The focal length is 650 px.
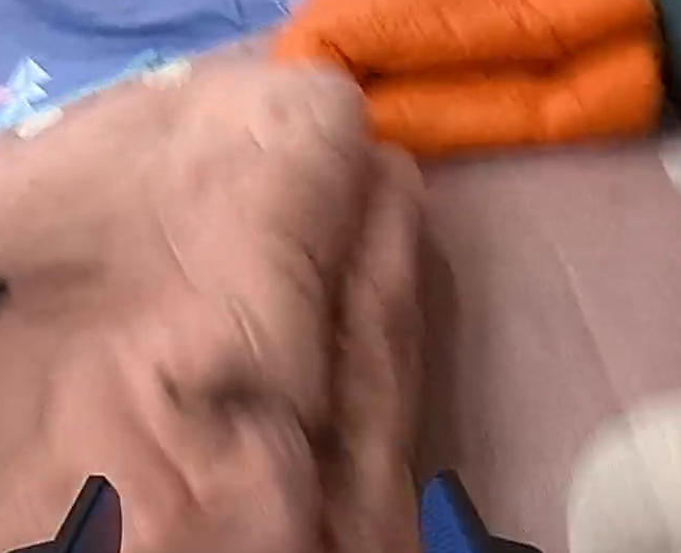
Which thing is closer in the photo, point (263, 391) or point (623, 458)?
point (263, 391)

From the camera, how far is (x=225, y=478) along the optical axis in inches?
5.18

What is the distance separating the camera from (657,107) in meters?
0.301

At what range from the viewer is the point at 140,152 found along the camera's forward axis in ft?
0.673

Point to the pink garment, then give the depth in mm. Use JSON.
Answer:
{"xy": [202, 291], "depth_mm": 159}

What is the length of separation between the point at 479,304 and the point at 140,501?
6.15 inches

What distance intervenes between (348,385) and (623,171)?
0.198 metres

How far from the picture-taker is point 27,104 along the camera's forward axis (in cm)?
99.7

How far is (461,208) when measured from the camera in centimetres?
29.8

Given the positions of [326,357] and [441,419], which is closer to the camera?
[326,357]

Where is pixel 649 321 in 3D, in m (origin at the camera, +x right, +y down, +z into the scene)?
(0.109, 0.014, 0.213)

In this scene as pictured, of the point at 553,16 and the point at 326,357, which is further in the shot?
the point at 553,16

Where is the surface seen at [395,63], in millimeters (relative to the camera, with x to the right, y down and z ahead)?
(29, -110, 328)

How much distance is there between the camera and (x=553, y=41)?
0.314m

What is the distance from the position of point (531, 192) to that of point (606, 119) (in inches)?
2.49

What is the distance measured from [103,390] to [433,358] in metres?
0.124

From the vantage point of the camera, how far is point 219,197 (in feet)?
0.586

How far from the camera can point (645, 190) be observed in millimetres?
272
